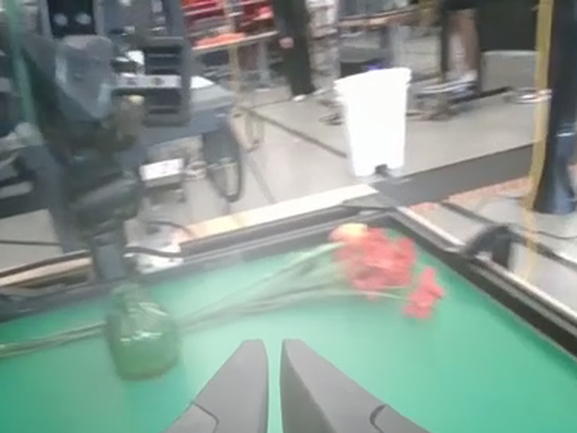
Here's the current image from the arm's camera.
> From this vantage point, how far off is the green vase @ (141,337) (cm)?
About 45.8 cm.
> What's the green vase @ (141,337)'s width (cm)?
About 6.7 cm.
